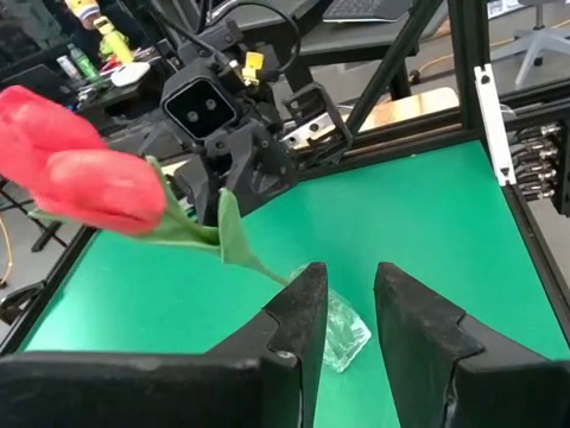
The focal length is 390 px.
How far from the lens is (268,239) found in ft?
1.846

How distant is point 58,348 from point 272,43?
0.780 metres

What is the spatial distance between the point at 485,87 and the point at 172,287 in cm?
50.3

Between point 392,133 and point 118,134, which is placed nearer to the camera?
point 392,133

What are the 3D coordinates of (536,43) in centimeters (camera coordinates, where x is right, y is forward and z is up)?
(125.9, 183.4, 85.5)

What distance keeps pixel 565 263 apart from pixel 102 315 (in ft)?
4.197

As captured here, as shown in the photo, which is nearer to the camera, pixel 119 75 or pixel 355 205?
pixel 355 205

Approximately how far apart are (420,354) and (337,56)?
0.894 m

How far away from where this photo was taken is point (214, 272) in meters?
0.559

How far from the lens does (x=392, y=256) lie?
1.478ft

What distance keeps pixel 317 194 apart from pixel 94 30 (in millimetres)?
2534

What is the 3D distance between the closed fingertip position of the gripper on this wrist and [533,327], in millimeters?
312

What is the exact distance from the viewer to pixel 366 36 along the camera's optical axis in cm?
81.7

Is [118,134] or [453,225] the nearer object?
[453,225]

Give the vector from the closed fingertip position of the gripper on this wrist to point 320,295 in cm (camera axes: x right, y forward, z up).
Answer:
(-1.0, -2.4, 0.2)

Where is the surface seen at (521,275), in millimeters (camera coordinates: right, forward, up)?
(237, 367, -61)

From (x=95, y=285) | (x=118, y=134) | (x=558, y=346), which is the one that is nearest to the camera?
(x=558, y=346)

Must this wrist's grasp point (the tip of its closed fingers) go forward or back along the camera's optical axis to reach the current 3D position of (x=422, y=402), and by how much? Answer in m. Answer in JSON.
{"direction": "back", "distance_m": 0.041}

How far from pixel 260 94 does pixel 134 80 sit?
1861 millimetres

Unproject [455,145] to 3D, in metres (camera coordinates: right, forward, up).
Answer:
(0.249, 0.545, 0.100)

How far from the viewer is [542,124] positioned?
1.653 ft

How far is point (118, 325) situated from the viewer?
56.1cm

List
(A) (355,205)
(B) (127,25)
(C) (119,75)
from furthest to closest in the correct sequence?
(B) (127,25)
(C) (119,75)
(A) (355,205)

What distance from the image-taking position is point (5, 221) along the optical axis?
3.479 m

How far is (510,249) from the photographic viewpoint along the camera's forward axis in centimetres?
39.3

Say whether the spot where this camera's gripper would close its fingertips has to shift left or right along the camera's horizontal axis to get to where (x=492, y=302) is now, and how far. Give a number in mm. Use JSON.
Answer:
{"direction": "right", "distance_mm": 184}

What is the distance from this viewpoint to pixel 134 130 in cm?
372.4
